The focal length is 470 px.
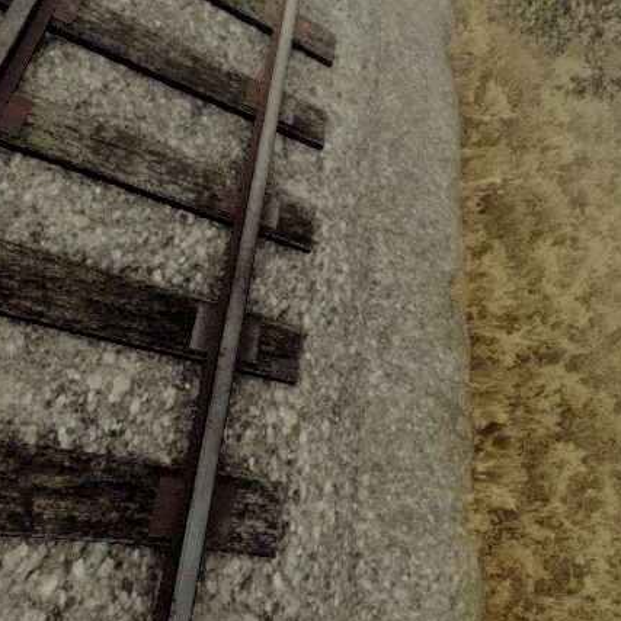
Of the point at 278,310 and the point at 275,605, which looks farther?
the point at 278,310

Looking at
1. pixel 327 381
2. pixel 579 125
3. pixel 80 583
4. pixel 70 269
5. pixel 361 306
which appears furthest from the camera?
pixel 579 125

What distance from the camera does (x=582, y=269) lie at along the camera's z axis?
520cm

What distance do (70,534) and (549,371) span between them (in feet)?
12.7

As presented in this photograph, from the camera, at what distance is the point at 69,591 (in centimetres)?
206

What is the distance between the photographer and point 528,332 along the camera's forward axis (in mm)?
4939

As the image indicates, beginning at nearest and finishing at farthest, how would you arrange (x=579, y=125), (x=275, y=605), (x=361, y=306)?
(x=275, y=605) → (x=361, y=306) → (x=579, y=125)

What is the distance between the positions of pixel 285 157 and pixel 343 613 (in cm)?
314

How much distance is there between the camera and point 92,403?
2415 millimetres

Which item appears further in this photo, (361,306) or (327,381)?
(361,306)

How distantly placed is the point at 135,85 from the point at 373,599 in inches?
146

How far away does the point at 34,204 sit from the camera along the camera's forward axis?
274 cm

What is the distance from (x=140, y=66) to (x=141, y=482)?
108 inches

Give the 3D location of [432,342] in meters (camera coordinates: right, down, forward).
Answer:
(1.00, 0.27, 3.74)

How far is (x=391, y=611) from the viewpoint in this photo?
8.90ft

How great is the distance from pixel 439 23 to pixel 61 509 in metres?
6.37

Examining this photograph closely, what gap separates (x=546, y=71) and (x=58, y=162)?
7.46 m

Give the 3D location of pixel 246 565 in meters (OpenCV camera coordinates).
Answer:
(-0.34, 1.35, 2.38)

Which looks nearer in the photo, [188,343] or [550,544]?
[188,343]

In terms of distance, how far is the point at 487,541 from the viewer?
3628 mm

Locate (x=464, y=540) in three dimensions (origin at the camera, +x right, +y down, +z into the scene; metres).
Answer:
(1.10, 1.64, 3.14)

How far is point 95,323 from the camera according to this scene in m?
2.54

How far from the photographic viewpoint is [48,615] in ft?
6.54
